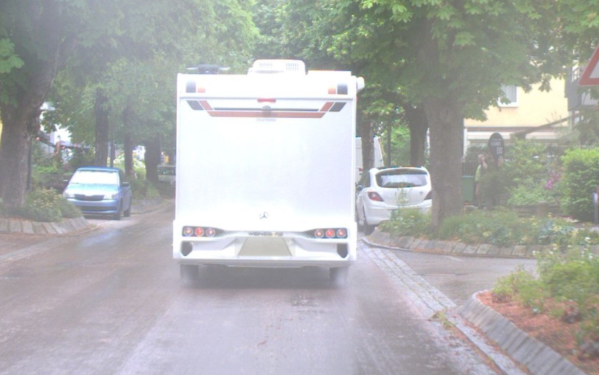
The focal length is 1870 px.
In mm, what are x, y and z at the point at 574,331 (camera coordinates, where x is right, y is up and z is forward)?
(2138, -1115, 14594)

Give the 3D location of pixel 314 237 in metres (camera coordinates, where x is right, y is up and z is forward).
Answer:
(0.18, -0.60, 22.42)

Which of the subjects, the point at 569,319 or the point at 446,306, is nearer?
the point at 569,319

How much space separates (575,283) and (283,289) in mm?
5240

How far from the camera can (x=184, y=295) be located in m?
21.4

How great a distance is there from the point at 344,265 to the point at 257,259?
1.04 metres

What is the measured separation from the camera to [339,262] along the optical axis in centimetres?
2242

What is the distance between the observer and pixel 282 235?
879 inches

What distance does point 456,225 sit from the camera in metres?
33.8

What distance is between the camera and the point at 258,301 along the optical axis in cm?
2238

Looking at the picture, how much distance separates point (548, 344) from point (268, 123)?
878 centimetres

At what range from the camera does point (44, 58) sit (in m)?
40.7

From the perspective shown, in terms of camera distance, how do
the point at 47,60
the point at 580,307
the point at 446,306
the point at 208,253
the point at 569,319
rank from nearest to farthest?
the point at 569,319 < the point at 580,307 < the point at 446,306 < the point at 208,253 < the point at 47,60

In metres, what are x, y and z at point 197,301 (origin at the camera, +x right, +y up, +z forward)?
(-1.12, -1.24, 20.58)

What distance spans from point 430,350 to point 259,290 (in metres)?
7.17

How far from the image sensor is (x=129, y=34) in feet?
130

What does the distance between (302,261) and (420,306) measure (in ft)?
8.43

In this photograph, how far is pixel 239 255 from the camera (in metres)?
22.4

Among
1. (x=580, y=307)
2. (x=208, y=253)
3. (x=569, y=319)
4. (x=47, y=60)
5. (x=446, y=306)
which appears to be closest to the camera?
(x=569, y=319)

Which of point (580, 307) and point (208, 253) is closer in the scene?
point (580, 307)

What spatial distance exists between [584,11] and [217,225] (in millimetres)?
9976

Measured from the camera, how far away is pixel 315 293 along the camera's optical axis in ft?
73.8
